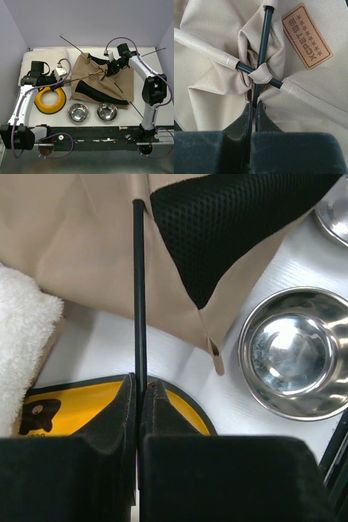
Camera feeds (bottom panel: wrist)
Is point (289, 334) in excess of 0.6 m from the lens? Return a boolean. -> False
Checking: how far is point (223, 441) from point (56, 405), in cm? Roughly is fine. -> ~31 cm.
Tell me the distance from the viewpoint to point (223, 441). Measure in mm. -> ~34 mm.
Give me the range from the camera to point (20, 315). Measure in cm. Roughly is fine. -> ~24 cm.
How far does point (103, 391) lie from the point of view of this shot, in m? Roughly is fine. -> ~0.31 m.
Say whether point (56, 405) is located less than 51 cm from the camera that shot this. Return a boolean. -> True
